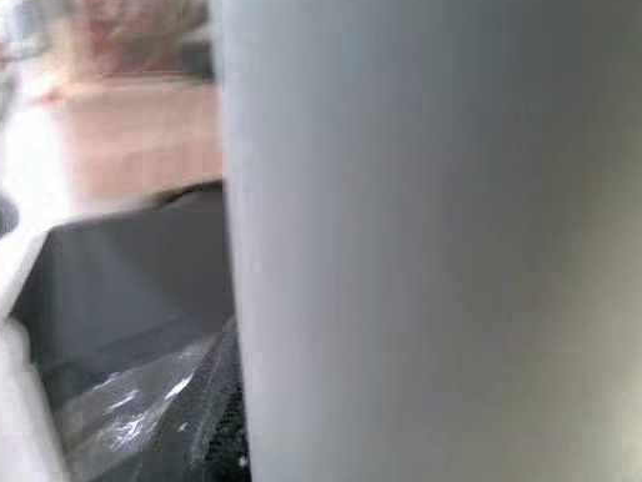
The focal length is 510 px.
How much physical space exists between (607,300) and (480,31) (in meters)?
0.028

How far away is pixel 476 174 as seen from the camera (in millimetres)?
43

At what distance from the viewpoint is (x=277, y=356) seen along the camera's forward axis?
5.9 cm

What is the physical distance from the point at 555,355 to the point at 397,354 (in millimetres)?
16

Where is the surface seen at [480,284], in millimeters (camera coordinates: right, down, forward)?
(15, 4, 47)

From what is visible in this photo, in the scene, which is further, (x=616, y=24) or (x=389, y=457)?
(x=389, y=457)

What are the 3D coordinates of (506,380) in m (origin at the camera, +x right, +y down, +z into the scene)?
(0.019, 0.014, 0.051)

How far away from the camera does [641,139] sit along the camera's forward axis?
0.042 meters

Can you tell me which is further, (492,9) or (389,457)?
(389,457)

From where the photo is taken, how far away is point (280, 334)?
0.190 feet

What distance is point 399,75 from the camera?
4.2 centimetres

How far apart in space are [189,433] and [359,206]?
37 mm

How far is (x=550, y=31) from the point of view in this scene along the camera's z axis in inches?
1.50

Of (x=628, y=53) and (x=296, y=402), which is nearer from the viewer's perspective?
(x=628, y=53)

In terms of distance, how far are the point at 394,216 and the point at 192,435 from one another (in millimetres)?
39

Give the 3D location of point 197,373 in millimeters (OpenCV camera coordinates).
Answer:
(-18, 19, 73)

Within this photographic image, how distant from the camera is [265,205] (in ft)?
0.178

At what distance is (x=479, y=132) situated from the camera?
42 millimetres

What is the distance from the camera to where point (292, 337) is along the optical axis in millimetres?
57

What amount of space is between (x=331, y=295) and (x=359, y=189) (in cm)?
1.2
